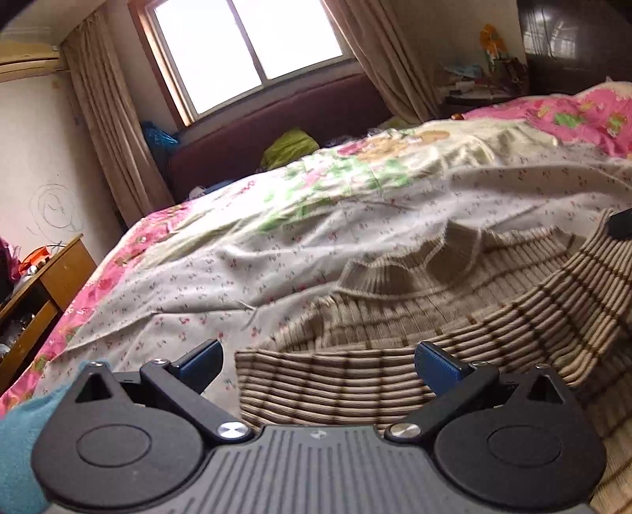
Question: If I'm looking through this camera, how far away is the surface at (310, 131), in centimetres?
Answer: 181.7

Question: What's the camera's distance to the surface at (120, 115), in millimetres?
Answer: 1608

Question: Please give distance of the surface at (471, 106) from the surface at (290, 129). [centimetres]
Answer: 117.0

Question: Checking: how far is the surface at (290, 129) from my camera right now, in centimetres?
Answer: 181.7

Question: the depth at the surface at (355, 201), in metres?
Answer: 0.465

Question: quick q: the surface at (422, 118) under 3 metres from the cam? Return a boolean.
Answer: true

